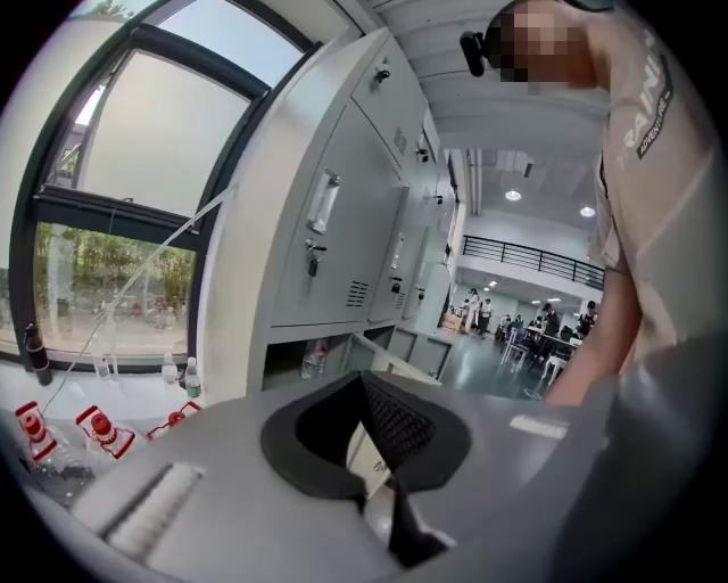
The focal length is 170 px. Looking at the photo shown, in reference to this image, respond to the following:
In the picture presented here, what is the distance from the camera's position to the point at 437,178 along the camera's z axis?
2.331 feet

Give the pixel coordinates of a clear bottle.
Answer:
[314, 358]

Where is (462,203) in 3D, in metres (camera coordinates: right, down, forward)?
(3.869, -3.333, 5.623)

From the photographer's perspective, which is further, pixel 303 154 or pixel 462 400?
pixel 303 154

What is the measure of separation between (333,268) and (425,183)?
57.2cm

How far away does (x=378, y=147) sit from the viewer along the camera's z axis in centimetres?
32.8

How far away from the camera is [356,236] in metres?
0.356

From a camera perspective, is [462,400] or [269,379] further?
[269,379]

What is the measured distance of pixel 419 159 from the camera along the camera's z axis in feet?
1.666

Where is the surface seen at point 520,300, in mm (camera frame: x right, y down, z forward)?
(5947, 372, 5074)

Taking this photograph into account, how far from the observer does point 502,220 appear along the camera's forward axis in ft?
18.148

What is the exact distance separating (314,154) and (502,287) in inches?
302.08

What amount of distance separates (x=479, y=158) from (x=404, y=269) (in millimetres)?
5786

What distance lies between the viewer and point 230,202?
17.42 inches

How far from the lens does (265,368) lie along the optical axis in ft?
1.547

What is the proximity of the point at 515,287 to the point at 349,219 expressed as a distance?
7632 mm

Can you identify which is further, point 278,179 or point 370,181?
point 370,181

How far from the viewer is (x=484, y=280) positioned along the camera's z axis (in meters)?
5.951
